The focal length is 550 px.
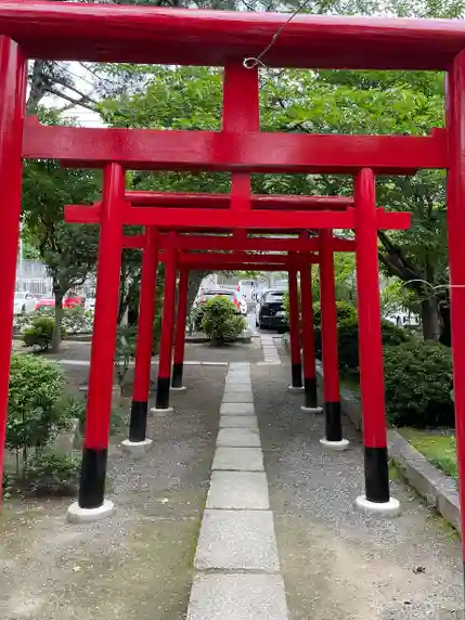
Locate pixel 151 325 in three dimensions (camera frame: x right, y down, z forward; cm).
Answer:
(-97, 19, 656)

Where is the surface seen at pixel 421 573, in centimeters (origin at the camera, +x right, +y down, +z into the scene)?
(125, 175, 359)

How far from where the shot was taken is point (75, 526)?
4.44 m

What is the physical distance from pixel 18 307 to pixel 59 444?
2238 centimetres

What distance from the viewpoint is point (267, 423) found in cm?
806

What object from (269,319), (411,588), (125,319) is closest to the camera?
(411,588)

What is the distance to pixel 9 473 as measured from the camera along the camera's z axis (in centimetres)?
541

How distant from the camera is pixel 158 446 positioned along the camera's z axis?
6948 mm

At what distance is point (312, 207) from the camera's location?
19.7 feet

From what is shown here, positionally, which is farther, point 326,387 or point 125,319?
point 125,319

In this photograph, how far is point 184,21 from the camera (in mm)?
2508

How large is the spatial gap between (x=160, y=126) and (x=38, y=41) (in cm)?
441

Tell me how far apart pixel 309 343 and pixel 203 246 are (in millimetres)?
2421

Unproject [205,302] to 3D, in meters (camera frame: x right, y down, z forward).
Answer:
(-0.96, -0.25, 19.51)

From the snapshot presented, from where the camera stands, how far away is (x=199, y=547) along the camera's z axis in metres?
3.83

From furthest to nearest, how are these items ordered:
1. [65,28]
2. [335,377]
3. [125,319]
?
[125,319], [335,377], [65,28]

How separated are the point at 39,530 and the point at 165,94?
4885 millimetres

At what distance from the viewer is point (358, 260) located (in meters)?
4.73

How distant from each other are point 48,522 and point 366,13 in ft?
26.0

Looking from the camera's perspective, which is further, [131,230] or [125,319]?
[125,319]

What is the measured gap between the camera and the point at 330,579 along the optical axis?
3.53 metres

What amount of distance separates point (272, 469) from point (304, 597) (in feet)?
8.69

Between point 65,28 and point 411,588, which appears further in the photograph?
point 411,588
